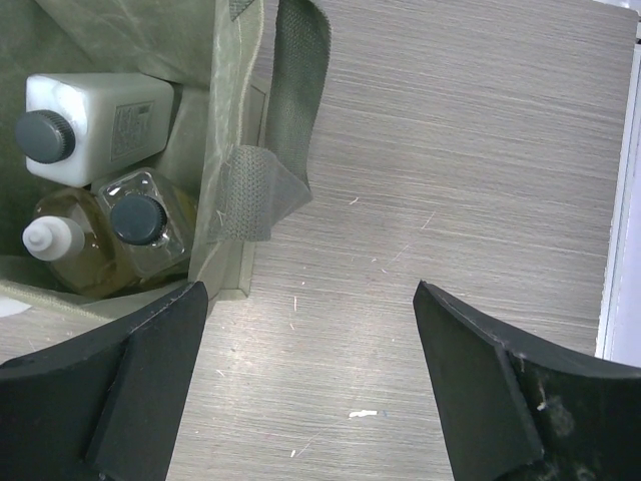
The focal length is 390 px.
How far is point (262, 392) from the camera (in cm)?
44.5
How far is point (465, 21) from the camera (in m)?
0.48
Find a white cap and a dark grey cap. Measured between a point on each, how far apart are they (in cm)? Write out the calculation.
White cap: pixel (52, 237), depth ≈ 25.2 cm
Dark grey cap: pixel (45, 135), depth ≈ 26.5 cm
Difference across the image ≈ 7.1 cm
Depth difference = 26.5 − 25.2 = 1.3 cm
Distance = √(difference across the image² + depth difference²) = √(7.1² + 1.3²) = 7.2 cm
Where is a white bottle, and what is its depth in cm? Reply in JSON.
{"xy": [87, 125], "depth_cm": 28.1}
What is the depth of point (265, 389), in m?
0.45
